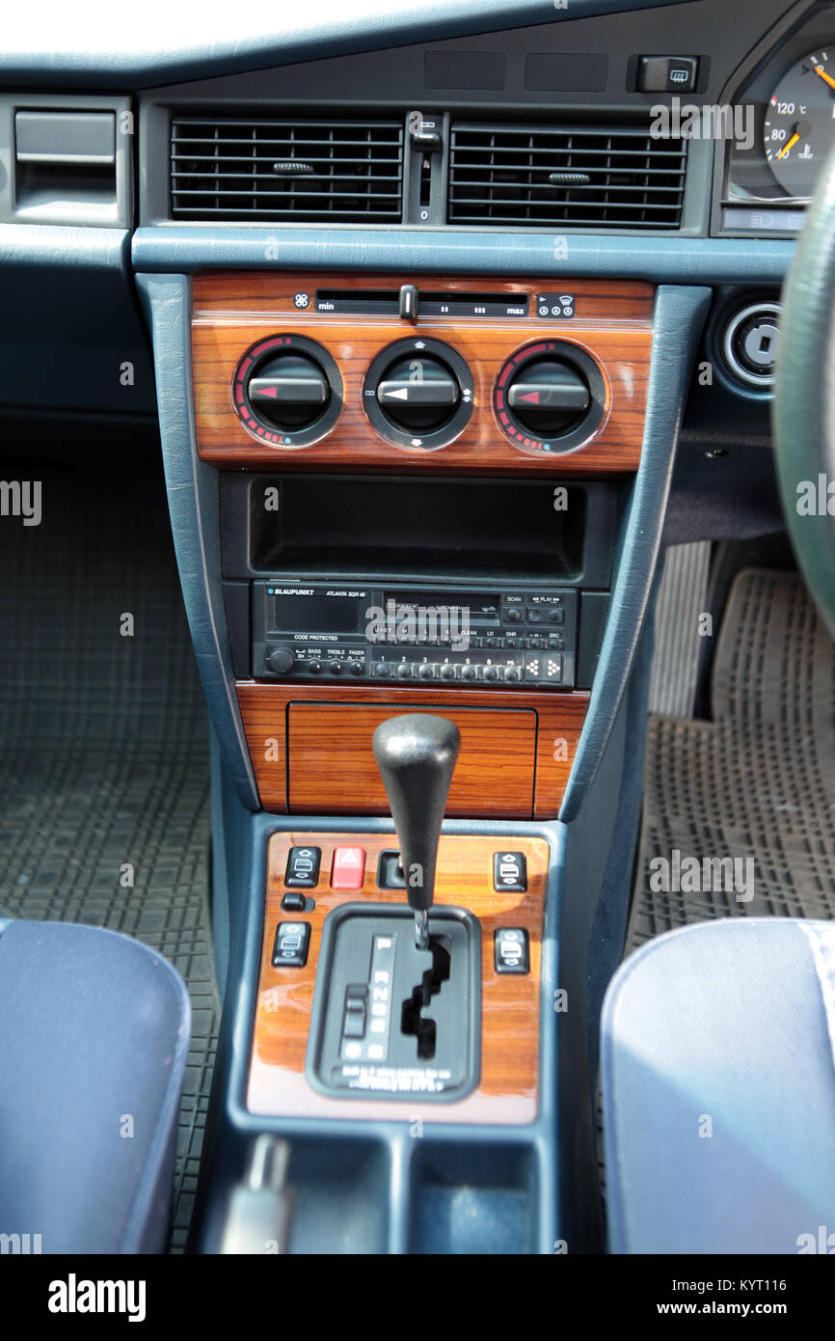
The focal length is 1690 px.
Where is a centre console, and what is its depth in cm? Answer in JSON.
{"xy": [398, 625], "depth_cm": 99.6}
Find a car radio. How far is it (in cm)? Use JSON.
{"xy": [413, 635], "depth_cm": 99.7}
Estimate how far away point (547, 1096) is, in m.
0.888
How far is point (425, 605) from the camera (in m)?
0.995
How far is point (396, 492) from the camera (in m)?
1.006
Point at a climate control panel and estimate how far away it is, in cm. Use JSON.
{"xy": [421, 373], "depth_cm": 94.1}
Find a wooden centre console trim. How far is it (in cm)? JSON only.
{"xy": [470, 337], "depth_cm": 94.4}
